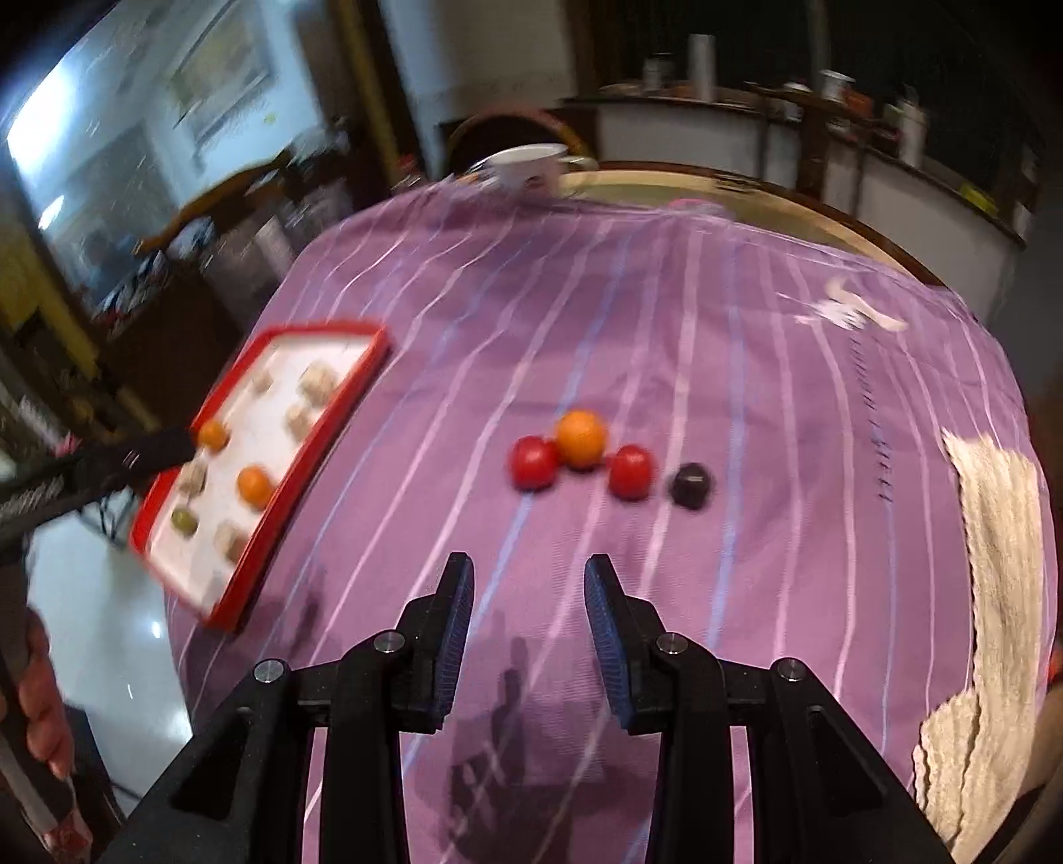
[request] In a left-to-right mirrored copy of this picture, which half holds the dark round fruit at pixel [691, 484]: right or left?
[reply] left
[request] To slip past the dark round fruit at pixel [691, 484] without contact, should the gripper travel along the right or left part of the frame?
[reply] left
